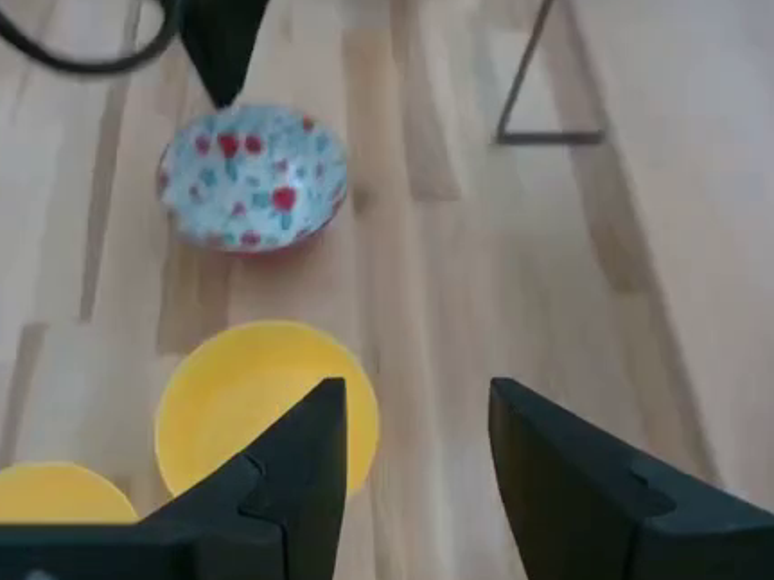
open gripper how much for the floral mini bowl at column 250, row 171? 117 mm or so.
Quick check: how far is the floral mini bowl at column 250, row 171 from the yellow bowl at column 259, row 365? Roughly 130 mm.
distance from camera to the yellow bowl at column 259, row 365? I'd say 358 mm.
